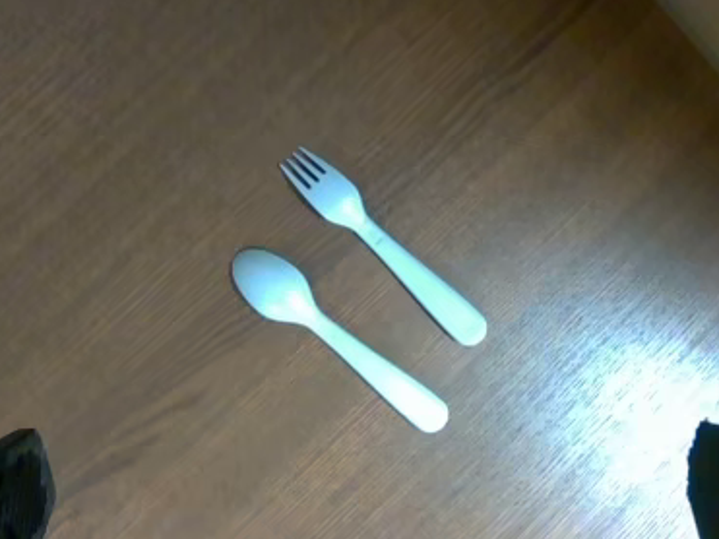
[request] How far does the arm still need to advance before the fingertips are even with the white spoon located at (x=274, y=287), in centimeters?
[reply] 24.9 centimeters
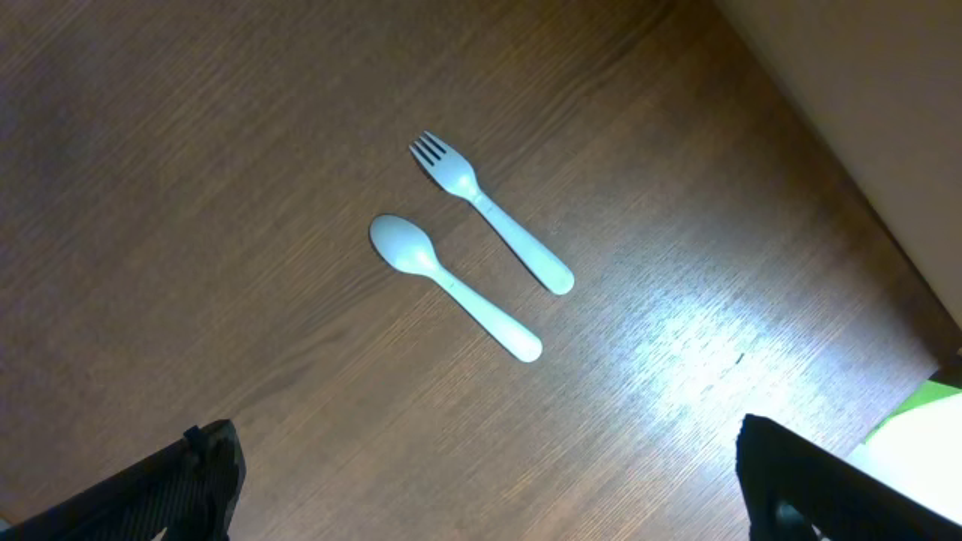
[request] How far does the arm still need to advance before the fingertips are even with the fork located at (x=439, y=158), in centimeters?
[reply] 28.2 centimeters
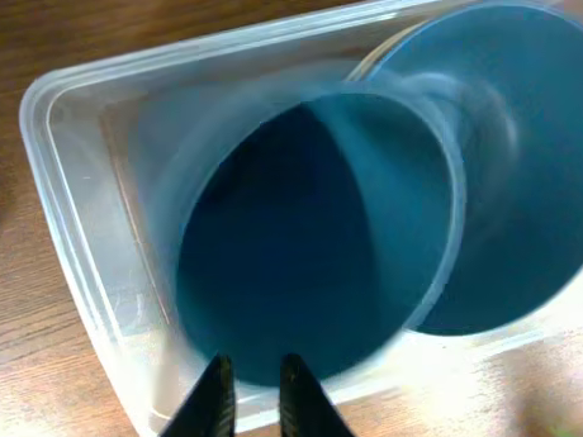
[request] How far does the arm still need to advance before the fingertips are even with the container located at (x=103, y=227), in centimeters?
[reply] 17.0 centimeters
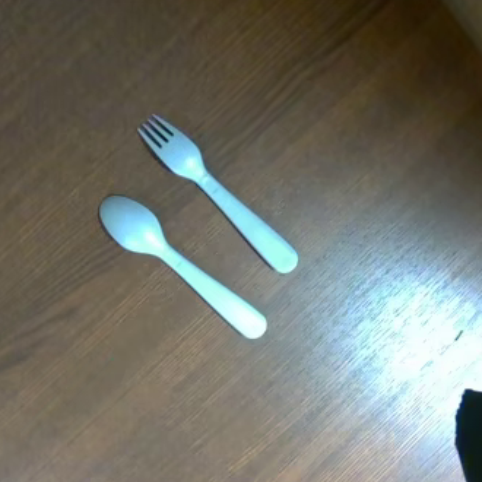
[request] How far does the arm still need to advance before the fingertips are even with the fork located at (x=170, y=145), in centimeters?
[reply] 27.9 centimeters
